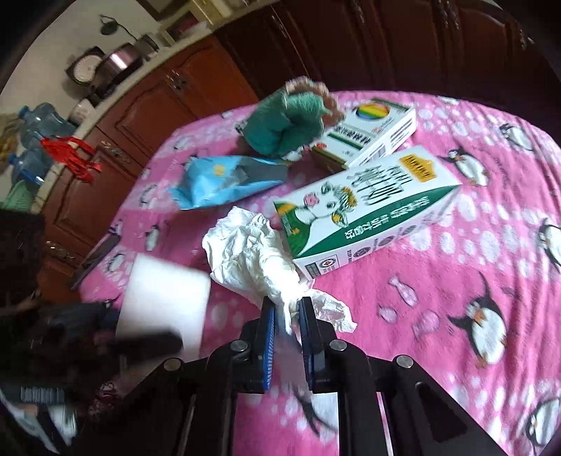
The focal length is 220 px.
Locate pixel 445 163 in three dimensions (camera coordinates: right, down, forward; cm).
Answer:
(14.6, -7.7, 14.2)

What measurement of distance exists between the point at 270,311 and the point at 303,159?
16.7 centimetres

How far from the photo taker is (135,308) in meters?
0.11

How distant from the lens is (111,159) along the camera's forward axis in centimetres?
57.6

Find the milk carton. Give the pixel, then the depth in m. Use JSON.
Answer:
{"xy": [365, 207], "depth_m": 0.112}

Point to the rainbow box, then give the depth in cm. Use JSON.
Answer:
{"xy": [372, 130], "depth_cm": 15.5}

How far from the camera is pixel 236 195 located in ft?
0.57

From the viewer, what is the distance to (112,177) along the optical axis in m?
0.60

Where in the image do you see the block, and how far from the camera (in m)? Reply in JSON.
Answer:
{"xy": [165, 298], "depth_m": 0.120}

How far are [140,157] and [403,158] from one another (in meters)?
0.92

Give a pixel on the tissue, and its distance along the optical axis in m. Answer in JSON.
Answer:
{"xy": [252, 260], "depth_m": 0.128}

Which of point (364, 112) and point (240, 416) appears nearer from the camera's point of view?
point (240, 416)

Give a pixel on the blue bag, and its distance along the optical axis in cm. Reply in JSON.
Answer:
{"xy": [224, 179], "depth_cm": 15.5}

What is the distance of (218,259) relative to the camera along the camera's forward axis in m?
0.14

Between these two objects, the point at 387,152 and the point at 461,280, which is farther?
the point at 387,152

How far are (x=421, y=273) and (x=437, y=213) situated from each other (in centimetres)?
4.2

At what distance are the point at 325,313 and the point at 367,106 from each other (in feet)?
0.64

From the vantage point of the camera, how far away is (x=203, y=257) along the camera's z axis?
21.3 centimetres

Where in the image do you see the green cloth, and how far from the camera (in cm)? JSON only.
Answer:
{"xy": [288, 123], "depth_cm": 17.5}

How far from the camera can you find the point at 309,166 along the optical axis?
0.20m

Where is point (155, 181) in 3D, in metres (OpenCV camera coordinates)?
(-0.256, -0.138, 0.367)

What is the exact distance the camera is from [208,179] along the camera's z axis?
15.2 centimetres
